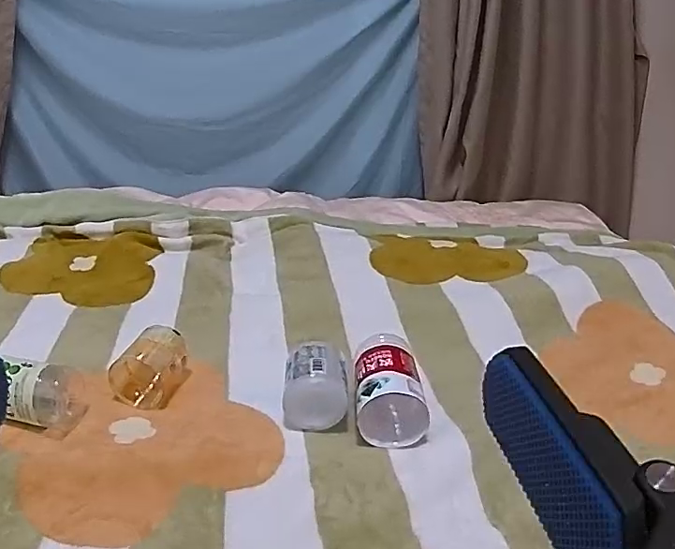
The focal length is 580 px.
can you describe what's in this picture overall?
four see-through plastic containers are lying on a striped green and white blanket with big orange and mustard flowers. one of them is amber tinted and another has a red and white label. behind them there's a light blue cloth with brown drapes beside it, and a blue textured gripper pad shows at the lower right.

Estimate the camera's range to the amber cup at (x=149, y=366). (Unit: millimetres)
Approximately 529 mm.

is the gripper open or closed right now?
it's wide open

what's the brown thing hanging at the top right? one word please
curtain

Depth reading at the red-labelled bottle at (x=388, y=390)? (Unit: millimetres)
Approximately 473 mm.

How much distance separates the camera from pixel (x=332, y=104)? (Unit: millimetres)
Approximately 1407 mm.

